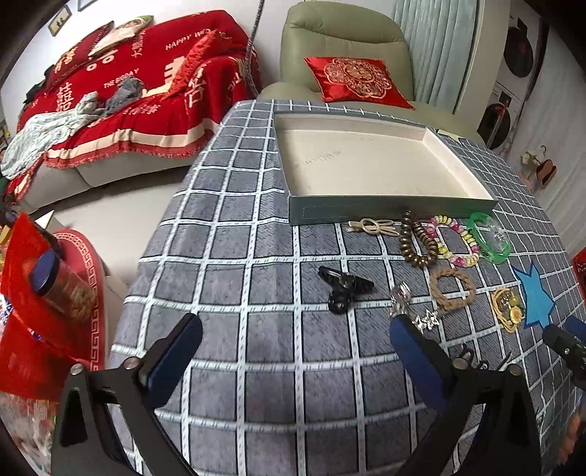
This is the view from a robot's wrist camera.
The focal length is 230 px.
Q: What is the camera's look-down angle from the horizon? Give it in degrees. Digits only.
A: 52
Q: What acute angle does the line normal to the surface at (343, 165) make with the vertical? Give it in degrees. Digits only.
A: 1
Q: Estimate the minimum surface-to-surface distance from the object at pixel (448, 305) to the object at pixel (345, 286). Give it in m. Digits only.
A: 0.05
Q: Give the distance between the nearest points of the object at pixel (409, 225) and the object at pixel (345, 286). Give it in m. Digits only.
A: 0.05
